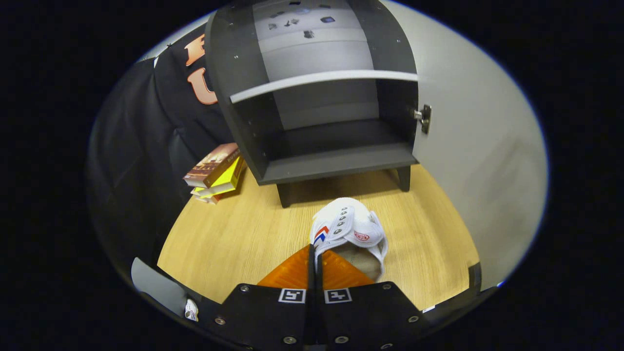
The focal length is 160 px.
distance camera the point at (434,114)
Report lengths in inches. ~7.4 inches
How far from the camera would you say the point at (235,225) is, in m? ~0.397 meters
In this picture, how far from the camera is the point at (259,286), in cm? ~6.5 centimeters
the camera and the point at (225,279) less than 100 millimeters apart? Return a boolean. false
